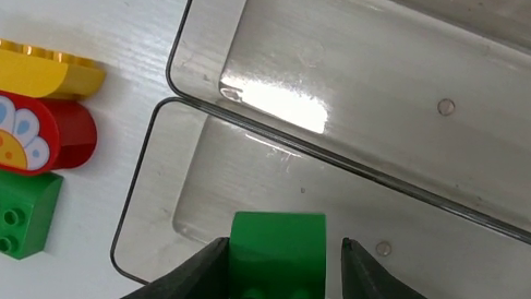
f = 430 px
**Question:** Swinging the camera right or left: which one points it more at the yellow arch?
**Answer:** left

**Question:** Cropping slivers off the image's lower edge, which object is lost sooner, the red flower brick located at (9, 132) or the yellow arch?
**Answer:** the red flower brick

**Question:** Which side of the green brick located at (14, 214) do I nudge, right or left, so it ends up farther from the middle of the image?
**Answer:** right

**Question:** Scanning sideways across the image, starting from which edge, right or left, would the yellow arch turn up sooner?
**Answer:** left

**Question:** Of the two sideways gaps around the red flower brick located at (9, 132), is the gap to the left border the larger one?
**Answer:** no

